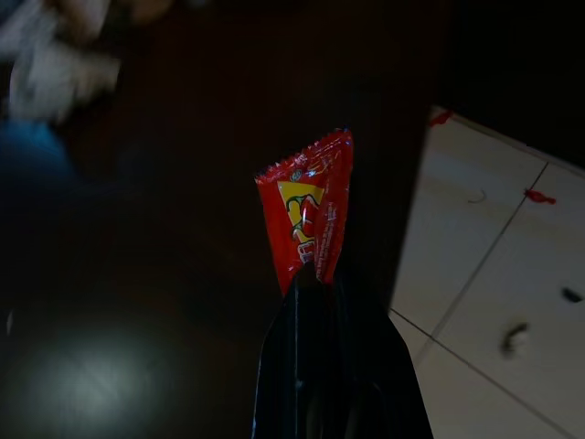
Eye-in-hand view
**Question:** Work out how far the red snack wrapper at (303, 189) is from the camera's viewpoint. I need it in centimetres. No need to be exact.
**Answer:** 11 cm.

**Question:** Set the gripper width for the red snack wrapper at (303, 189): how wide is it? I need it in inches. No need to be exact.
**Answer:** 1 in.

